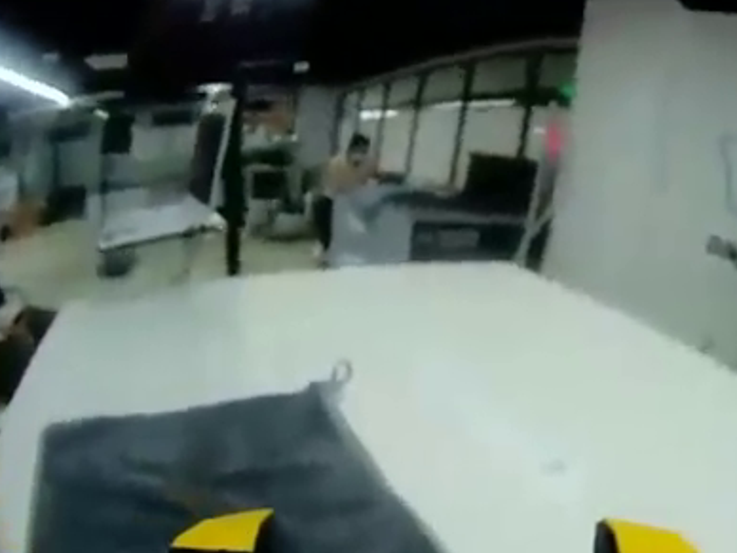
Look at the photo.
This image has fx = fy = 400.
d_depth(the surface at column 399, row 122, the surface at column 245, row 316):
188.7 inches
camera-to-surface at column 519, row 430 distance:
15.7 inches
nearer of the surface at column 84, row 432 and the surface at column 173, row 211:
the surface at column 84, row 432
